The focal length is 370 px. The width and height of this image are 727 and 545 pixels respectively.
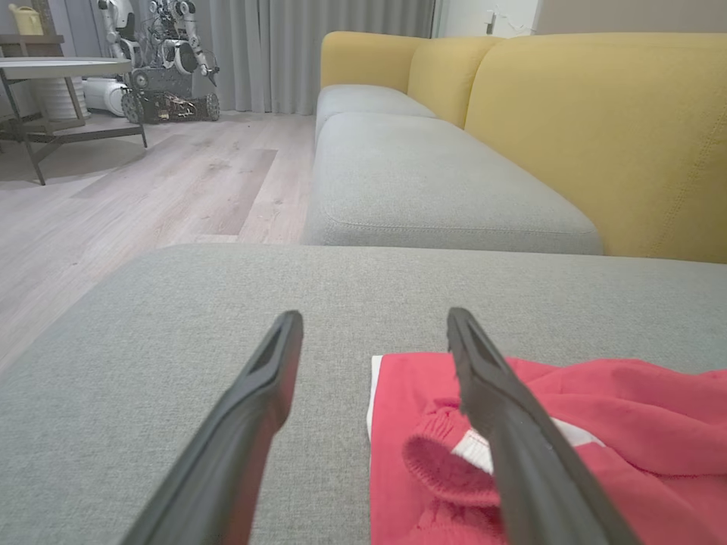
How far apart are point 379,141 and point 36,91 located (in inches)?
117.92

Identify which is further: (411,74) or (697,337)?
(411,74)

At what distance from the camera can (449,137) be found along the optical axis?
3.829ft

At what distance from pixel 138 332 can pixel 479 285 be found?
0.33m

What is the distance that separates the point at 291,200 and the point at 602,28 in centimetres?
129.7

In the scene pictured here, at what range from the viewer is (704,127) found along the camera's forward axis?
22.23 inches

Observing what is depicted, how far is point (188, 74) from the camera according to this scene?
3009 millimetres

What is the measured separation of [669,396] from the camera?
22.0 centimetres

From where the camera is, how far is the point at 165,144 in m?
2.33

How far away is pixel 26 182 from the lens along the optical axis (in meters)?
1.65

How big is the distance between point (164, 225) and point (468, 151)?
1.07 metres

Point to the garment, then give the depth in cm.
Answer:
(645, 439), 20.0 cm

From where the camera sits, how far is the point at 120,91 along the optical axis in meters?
2.82

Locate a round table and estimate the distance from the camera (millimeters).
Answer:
(25, 69), 1461 millimeters

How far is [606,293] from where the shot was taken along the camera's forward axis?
39.1cm

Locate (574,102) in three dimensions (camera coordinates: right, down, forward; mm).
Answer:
(504, -407, 873)

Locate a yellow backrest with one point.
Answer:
[645,136]

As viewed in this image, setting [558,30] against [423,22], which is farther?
[423,22]

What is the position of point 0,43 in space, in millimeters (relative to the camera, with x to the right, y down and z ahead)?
(-2072, -1312, 2072)

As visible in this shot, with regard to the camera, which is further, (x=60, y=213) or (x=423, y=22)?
(x=423, y=22)
